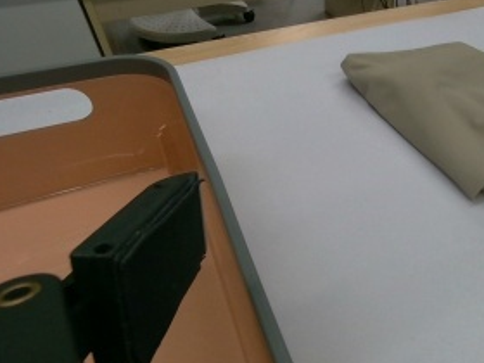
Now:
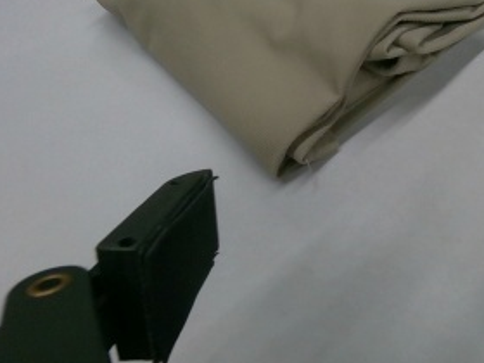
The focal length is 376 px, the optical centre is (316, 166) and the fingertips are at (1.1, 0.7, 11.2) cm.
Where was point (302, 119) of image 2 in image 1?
out of view
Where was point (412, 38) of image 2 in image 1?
out of view
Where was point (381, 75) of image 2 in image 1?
out of view
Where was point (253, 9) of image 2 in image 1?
[460, 103]
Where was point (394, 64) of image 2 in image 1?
out of view
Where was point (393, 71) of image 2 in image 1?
out of view
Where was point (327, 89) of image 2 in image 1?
out of view
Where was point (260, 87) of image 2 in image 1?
[467, 148]
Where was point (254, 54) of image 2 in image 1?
[462, 129]
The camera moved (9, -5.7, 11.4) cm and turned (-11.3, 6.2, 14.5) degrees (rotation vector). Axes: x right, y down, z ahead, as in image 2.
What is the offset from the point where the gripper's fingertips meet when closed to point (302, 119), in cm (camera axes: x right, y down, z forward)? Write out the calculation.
Same point in image 1: out of view, so can't triangulate
Depth by eye ≈ 14.4 cm
Right of the camera = (x - centre x) * depth / focal length = (302 - 316) * 14.4 / 376 = -0.5 cm
Down from the camera = (y - centre y) * depth / focal length = (119 - 166) * 14.4 / 376 = -1.8 cm
From the fingertips = (right, down, depth) - fingertips = (-0.5, -1.8, 14.4) - (1.1, 0.7, 11.2) = (-1.6, -2.5, 3.2) cm
Would the fingertips close on that exact spot? no
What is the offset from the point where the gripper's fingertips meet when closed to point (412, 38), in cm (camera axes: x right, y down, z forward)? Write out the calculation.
Same point in image 1: out of view, so can't triangulate
Depth by eye ≈ 14.6 cm
Right of the camera = (x - centre x) * depth / focal length = (412 - 316) * 14.6 / 376 = 3.7 cm
Down from the camera = (y - centre y) * depth / focal length = (38 - 166) * 14.6 / 376 = -5.0 cm
From the fingertips = (right, down, depth) - fingertips = (3.7, -5.0, 14.6) - (1.1, 0.7, 11.2) = (2.6, -5.7, 3.4) cm
Would the fingertips close on that exact spot? no
